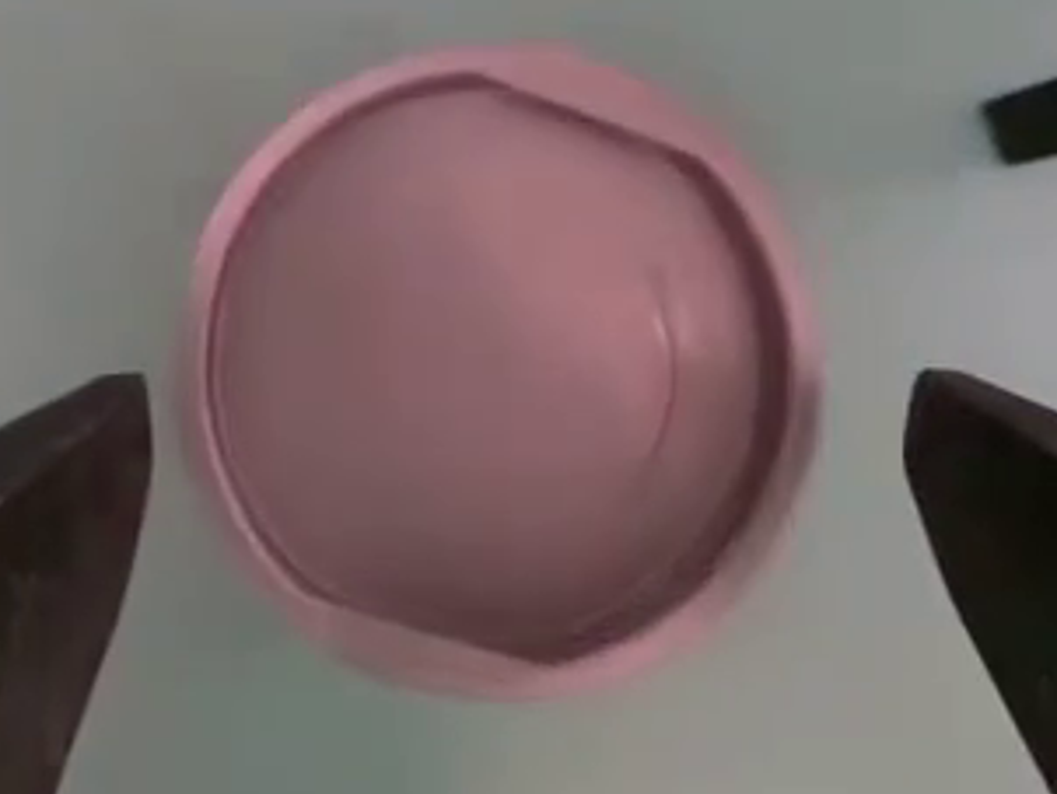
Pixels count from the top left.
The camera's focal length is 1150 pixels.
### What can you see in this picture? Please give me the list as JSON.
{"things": ["pink hollow object", "two dark gripper fingers", "black object at the upper right edge", "pale grey-green surface"]}

### Looking at the picture, what's the actual width of the can at <498, 362>, in centimetres? No need to be exact. Number only.
6

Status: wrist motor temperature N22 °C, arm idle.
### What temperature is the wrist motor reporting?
The wrist motor is reporting N22 °C.

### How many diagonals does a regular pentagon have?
A regular pentagon has five diagonals.

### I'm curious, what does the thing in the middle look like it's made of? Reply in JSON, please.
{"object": "thing in the middle", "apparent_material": "plastic"}

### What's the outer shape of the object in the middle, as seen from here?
Roughly circular

